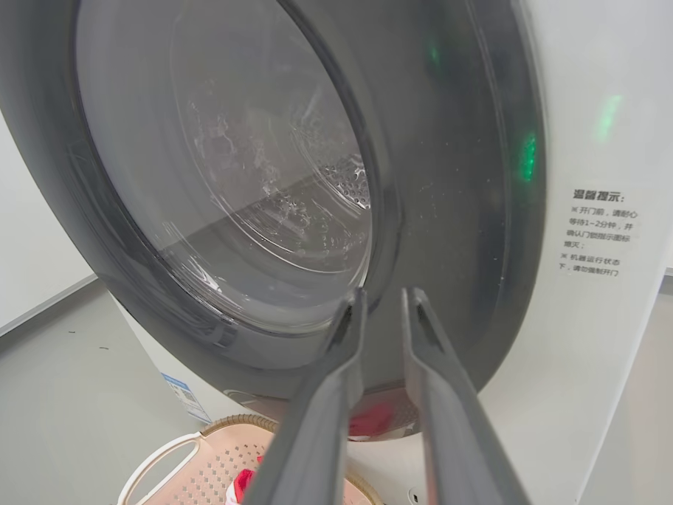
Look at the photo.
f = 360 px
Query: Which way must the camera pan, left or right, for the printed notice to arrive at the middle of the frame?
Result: right
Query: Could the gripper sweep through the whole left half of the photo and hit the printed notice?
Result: no
